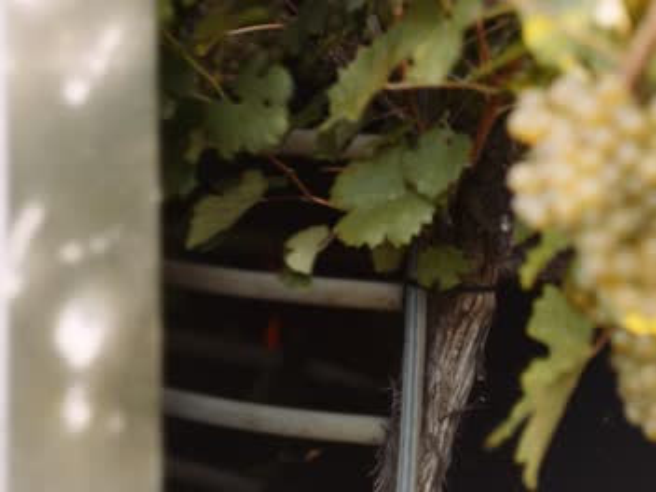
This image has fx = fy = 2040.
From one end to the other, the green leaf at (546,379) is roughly 12 centimetres.
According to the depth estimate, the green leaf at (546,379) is 128 centimetres from the camera.
